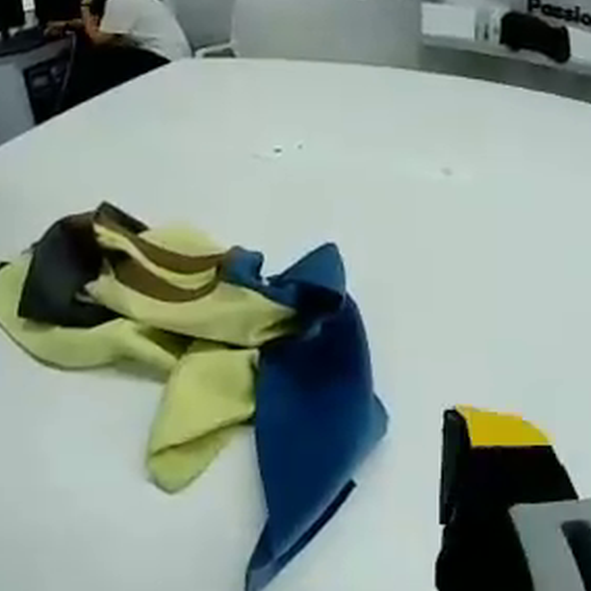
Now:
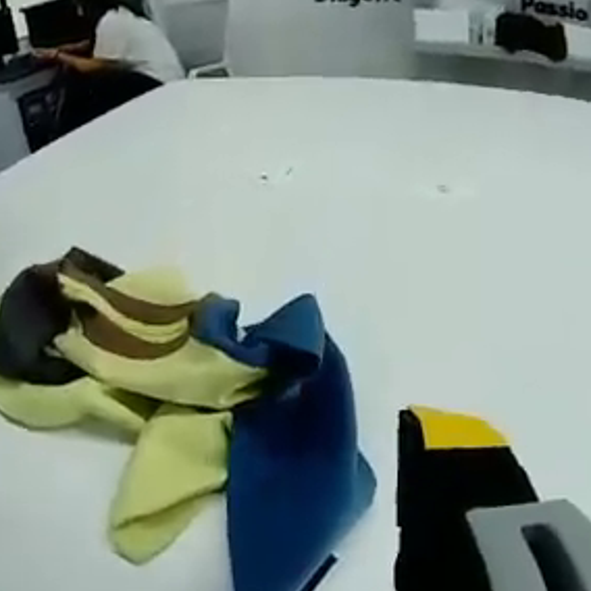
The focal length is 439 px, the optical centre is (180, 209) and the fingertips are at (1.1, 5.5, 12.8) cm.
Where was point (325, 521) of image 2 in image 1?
[345, 449]
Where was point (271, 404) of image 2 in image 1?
[295, 343]
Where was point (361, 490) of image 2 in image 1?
[376, 422]
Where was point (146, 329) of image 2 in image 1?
[177, 277]
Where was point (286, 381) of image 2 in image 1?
[309, 321]
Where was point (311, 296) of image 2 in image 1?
[333, 245]
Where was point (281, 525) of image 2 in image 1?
[305, 453]
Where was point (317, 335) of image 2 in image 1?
[339, 280]
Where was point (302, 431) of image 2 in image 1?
[323, 368]
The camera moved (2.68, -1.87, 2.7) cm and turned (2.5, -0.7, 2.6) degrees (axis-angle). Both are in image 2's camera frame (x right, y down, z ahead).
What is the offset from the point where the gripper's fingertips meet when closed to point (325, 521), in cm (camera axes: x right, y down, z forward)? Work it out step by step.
Match in image 1: (345, 449)
Lens distortion: too large to triangulate
Estimated depth ~ 15.8 cm
Right of the camera ~ 6.7 cm
Down from the camera ~ 14.5 cm
Offset = (right, down, depth) - fingertips = (6.7, 14.5, 15.8) - (1.1, 5.5, 12.8) = (5.6, 9.0, 3.0) cm
If I closed now, would that point be between the fingertips? no
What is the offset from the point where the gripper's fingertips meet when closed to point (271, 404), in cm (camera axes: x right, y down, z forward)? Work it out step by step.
Match in image 1: (295, 343)
Lens distortion: too large to triangulate
Estimated depth ~ 22.1 cm
Right of the camera ~ 5.0 cm
Down from the camera ~ 10.7 cm
Offset = (right, down, depth) - fingertips = (5.0, 10.7, 22.1) - (1.1, 5.5, 12.8) = (3.9, 5.2, 9.3) cm
If I closed now, would that point be between the fingertips? no
